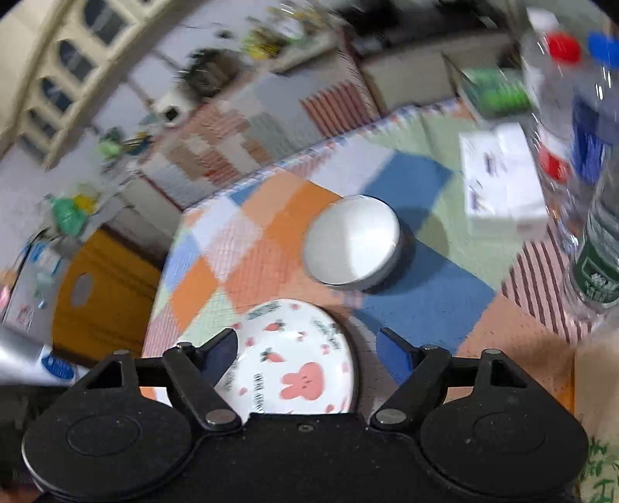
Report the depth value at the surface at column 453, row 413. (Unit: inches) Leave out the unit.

2.1

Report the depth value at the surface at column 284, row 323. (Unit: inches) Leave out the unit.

13.5

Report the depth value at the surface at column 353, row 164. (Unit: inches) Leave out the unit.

18.4

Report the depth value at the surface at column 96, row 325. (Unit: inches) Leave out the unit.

24.6

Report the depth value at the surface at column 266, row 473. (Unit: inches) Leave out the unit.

1.7

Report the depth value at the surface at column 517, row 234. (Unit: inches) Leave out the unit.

9.8

